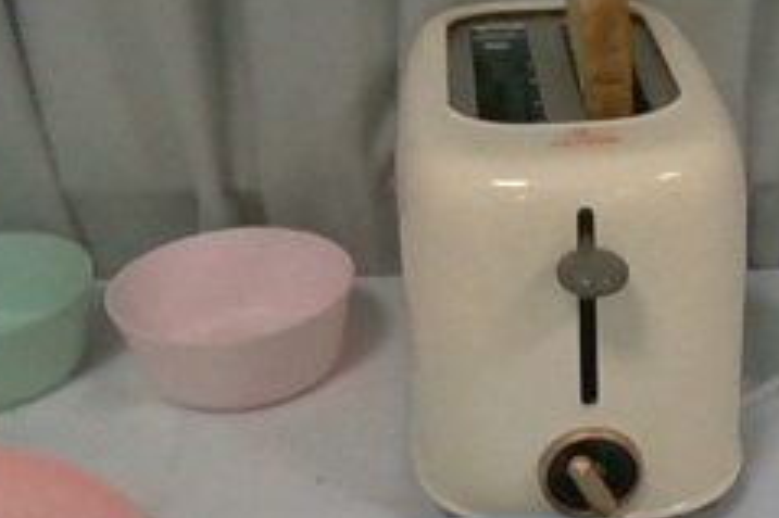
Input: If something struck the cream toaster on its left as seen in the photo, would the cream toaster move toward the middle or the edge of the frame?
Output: The edge.
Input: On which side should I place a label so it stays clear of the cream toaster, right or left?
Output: Left.
